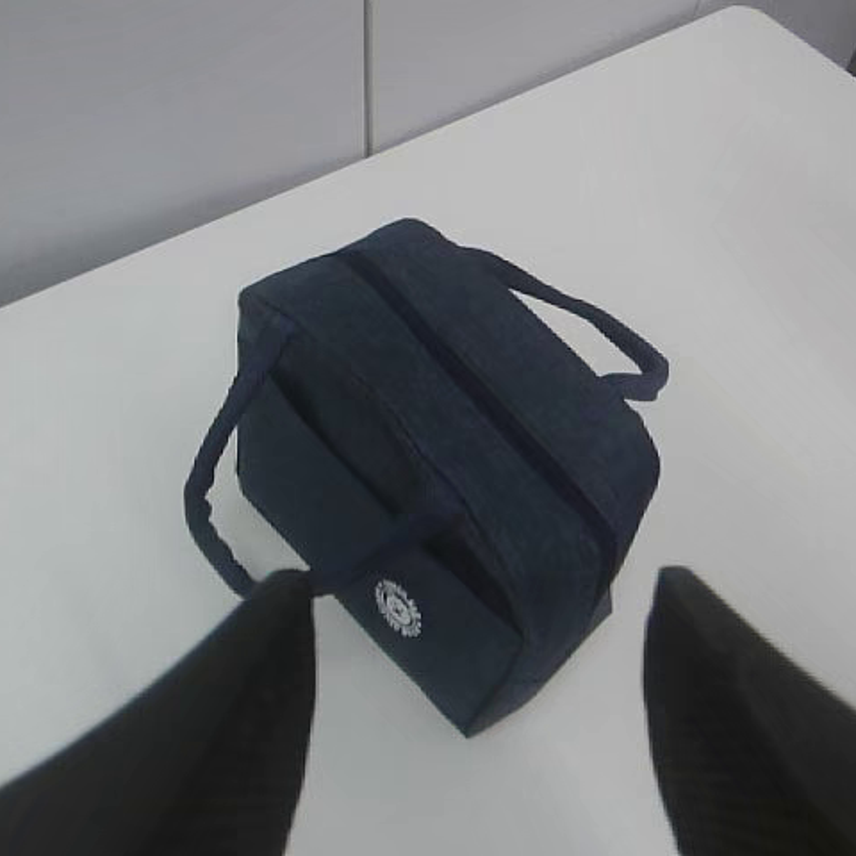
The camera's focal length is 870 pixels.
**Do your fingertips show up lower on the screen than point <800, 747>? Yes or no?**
no

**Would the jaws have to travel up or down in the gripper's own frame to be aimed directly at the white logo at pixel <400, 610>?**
down

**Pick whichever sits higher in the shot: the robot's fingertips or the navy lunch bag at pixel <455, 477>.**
the navy lunch bag at pixel <455, 477>

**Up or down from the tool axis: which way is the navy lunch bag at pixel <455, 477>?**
down

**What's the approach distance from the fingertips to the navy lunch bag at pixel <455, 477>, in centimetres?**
23.5 centimetres

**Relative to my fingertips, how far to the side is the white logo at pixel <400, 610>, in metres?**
left 0.038 metres

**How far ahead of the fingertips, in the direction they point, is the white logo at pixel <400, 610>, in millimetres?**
278 millimetres

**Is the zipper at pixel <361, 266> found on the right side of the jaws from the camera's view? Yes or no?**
no

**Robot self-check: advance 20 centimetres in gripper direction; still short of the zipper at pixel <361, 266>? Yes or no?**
yes

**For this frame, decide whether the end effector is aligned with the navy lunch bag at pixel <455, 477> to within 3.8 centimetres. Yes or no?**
no

